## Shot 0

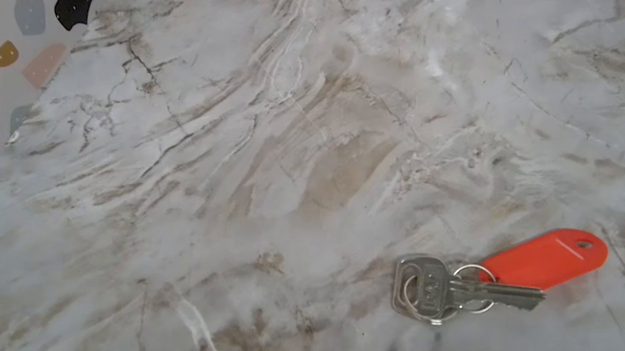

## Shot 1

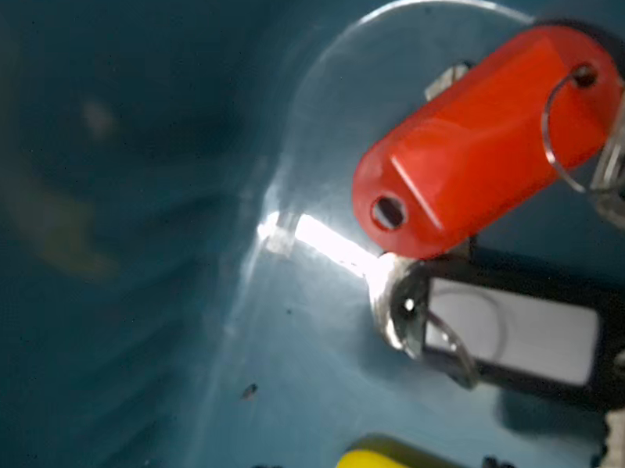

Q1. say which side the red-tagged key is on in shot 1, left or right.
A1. right

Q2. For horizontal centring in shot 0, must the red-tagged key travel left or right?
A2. left

